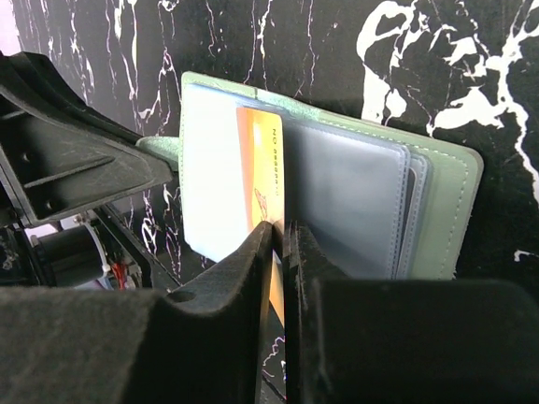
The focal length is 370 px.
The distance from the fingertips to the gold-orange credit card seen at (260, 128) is 41 mm.
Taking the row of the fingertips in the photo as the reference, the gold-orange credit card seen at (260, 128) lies above it.
